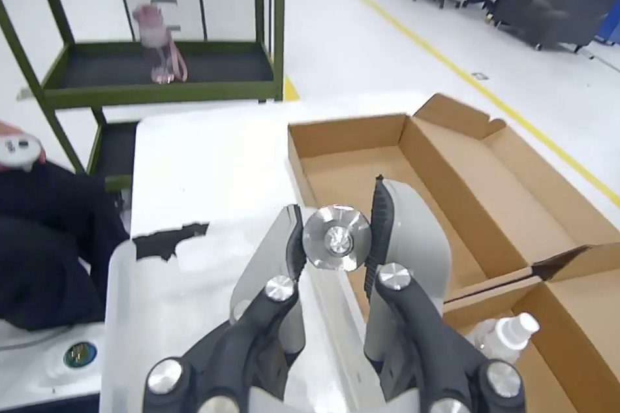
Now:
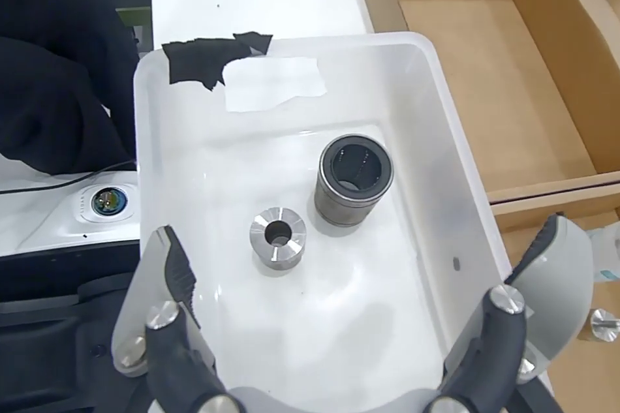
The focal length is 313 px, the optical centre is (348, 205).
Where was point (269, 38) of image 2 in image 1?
[206, 225]
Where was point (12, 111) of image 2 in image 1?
[5, 279]
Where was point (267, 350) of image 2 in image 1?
out of view
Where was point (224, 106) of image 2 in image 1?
[178, 269]
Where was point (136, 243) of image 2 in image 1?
[100, 395]
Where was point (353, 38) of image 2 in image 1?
[267, 216]
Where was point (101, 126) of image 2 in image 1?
[81, 285]
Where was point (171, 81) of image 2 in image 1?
[137, 258]
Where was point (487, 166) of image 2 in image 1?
hidden
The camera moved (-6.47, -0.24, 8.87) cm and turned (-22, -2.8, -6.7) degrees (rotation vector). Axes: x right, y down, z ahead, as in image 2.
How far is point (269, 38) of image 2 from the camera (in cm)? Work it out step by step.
Same point in image 1: (206, 225)
Lens distortion: small
Corrected for the turn = (206, 225) rotated by (22, 2.8, 6.7) degrees = (222, 85)
Shift in x = 222 - 269 = -47 px
Pixels from centre = 222 - 348 = -126 px
Depth = (focal length * move right - pixels from centre * move ahead) / shift = (313 * (-6.47) - (-126) * 8.87) / (-47) = (-2025.11 - (-1117.62)) / (-47) = -907.49 / (-47) = 19.3 cm
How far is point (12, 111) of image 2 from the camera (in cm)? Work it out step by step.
Same point in image 1: (5, 279)
Lens distortion: too large to triangulate
Estimated depth: about 37.3 cm
